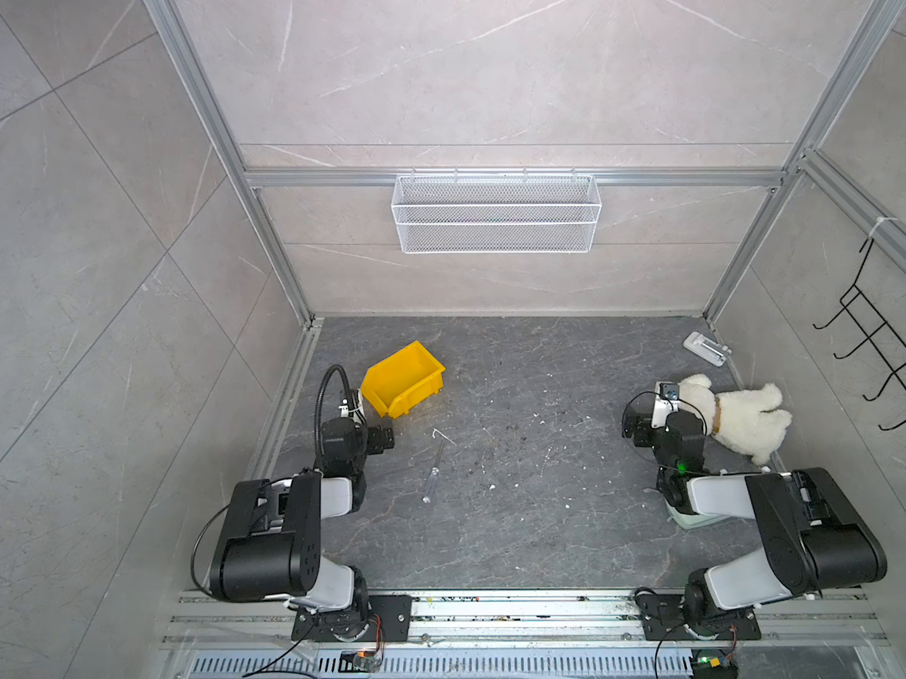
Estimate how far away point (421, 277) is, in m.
1.176
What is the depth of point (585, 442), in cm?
97.6
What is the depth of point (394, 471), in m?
0.933
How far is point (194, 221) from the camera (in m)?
0.806
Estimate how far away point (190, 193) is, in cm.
80.0
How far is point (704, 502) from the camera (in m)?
0.654
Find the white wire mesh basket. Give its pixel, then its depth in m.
(457, 218), 1.029 m
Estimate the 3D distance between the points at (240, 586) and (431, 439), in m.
0.559
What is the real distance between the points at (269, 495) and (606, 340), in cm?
91.2
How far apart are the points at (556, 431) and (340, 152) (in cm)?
78.1
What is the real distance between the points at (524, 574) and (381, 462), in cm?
38.3
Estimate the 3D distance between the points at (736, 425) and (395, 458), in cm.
75.0
